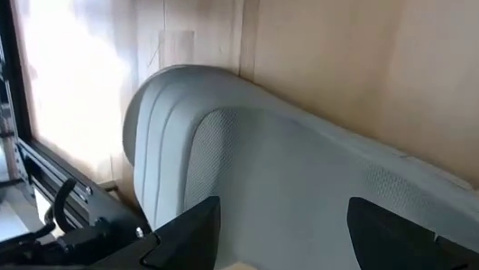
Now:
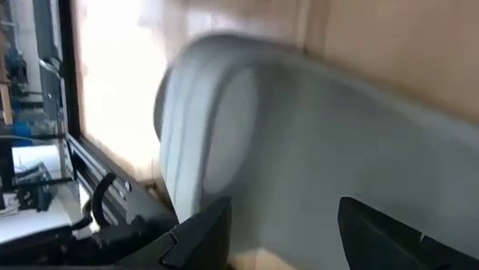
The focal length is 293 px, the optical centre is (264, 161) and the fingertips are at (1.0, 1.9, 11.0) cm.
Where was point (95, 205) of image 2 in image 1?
[57, 212]
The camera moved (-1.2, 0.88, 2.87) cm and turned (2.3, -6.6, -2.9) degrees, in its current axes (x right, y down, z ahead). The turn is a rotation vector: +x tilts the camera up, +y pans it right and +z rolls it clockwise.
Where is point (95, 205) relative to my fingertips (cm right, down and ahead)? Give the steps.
Same point in image 1: (57, 212)
Lens distortion: small
With the camera's turn undone = (57, 212) rotated by (-2.3, 6.6, 2.9) degrees = (100, 211)
Shift in y = 211 − 205 = 6 px, too small to triangulate
Estimated depth ≈ 26.9 cm
Right of the camera ≈ -15.7 cm
Down from the camera ≈ 4.0 cm
From the fingertips = (right, down, depth) − fingertips = (-15.7, 4.0, 26.9) − (1.0, 1.9, 11.0) = (-16.7, 2.1, 15.9) cm
Between the fingers? no
